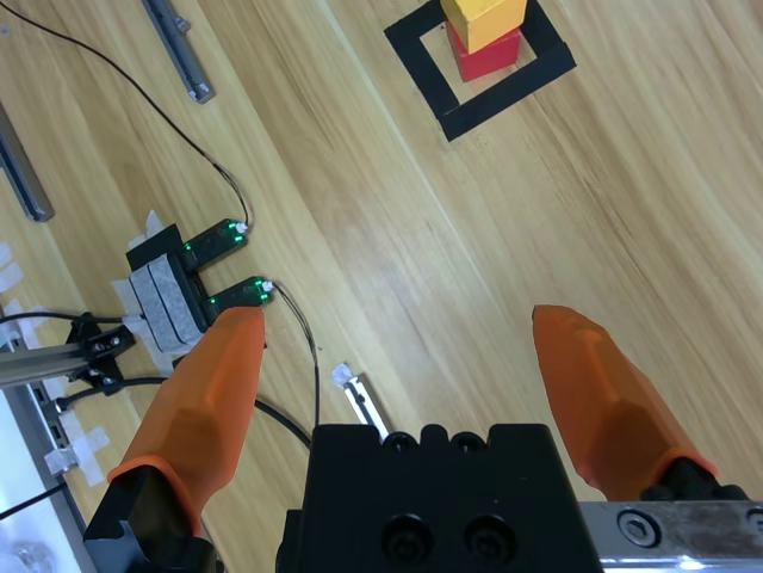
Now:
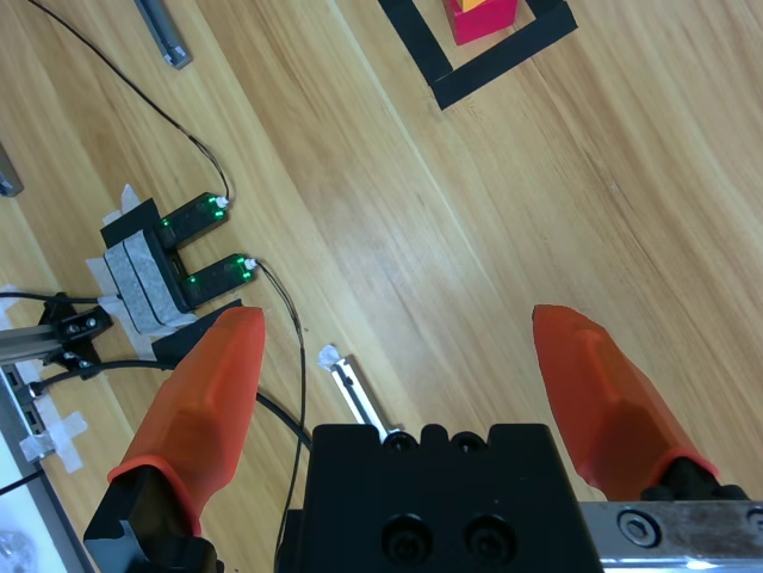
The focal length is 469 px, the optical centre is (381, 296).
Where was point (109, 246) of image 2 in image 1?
[134, 269]
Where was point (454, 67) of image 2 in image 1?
[461, 102]
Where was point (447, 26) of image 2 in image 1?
[454, 65]
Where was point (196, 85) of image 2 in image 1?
[218, 118]
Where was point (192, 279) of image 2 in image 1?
[212, 301]
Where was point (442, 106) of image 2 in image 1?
[450, 139]
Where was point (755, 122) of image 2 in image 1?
[745, 153]
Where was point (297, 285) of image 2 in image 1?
[312, 307]
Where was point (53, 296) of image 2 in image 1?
[79, 316]
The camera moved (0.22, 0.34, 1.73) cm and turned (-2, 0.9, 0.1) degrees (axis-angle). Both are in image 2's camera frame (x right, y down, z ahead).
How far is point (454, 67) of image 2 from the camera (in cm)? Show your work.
Match in image 1: (461, 102)
Lens distortion: small
Without the rotation = (461, 102) rotated by (2, -0.9, -0.1) degrees = (454, 83)
Parallax in y = 83 - 67 = 16 px
Pixels from centre = 83 - 296 = -213 px
Depth = (focal length * move down - pixels from centre * move ahead) / parallax = (469 * 0.34 - (-213) * 1.73) / 16 = (159.46 - (-368.49)) / 16 = 527.95 / 16 = 33.0 cm
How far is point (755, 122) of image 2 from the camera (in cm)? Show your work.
Match in image 1: (745, 153)
Lens distortion: small
Without the rotation = (745, 153) rotated by (2, -0.9, -0.1) degrees = (737, 136)
Parallax in x = 737 - 755 = -18 px
Pixels from centre = 737 - 381 = 356 px
Depth = (focal length * move right - pixels from centre * move ahead) / parallax = (469 * 0.22 - 356 * 1.73) / (-18) = (103.18 - 615.88) / (-18) = -512.7 / (-18) = 28.5 cm
